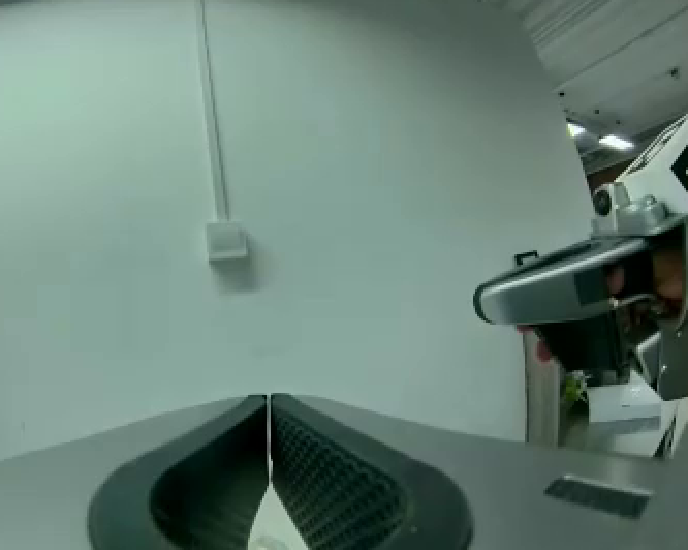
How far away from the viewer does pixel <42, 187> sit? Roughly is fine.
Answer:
Looks like 0.46 meters.
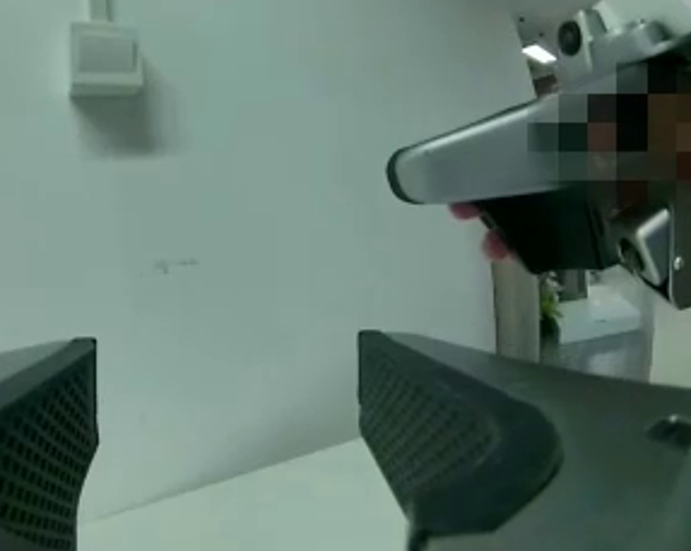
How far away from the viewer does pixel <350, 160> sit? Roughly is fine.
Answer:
Looks like 0.63 meters.
